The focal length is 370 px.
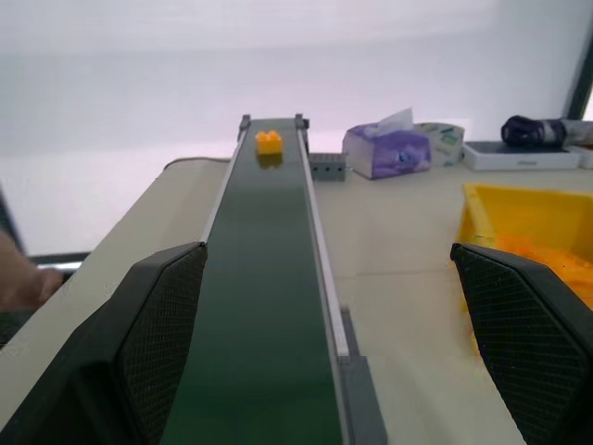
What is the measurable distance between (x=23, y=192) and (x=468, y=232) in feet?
3.277

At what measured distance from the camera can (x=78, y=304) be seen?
32.9 cm

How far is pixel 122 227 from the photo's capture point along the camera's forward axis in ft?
1.535

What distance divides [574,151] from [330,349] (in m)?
0.672

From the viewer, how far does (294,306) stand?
202 millimetres

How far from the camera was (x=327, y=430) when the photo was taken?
13.5 centimetres

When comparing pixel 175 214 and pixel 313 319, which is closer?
pixel 313 319

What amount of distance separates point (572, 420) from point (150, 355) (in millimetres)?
73

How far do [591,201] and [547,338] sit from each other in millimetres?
356

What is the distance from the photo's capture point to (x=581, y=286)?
274 mm

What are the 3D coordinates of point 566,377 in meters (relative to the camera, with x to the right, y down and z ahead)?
(0.045, 0.026, 0.060)

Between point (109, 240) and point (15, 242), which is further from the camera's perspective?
point (15, 242)

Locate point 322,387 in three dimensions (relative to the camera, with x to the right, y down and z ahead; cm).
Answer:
(1.1, 6.9, 15.4)

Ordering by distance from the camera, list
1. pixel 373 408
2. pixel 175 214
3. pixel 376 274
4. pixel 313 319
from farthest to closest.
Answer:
pixel 175 214 > pixel 376 274 > pixel 313 319 > pixel 373 408

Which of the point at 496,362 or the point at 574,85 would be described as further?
the point at 574,85

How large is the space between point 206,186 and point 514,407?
1.761 ft

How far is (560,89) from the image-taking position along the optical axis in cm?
91.4

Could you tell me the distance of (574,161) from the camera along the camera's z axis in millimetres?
617

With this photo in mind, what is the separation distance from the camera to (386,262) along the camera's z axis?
0.376m

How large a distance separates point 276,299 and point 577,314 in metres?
0.158

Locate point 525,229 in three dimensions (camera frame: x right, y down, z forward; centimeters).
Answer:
(22.6, 0.5, 35.6)

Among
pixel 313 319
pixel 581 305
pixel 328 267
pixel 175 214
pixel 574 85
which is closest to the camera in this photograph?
pixel 581 305

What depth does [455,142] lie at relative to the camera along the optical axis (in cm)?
62.8
